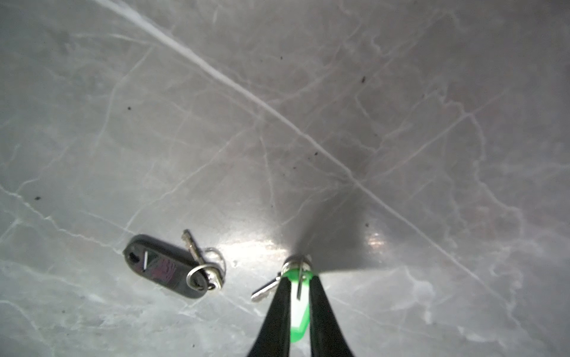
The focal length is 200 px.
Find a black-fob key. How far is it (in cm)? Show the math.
Location: (155, 259)
Edges: (126, 246), (207, 284)
Size in pixels = sqrt((207 - 126)^2 + (284 - 246)^2) = 89 px
Physical size: about 4.8 cm
Depth = focal length * physical size / size in pixels = 200 * 4.8 / 89 = 10.8 cm
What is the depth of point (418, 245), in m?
0.095
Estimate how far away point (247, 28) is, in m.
0.078
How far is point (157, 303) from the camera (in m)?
0.119
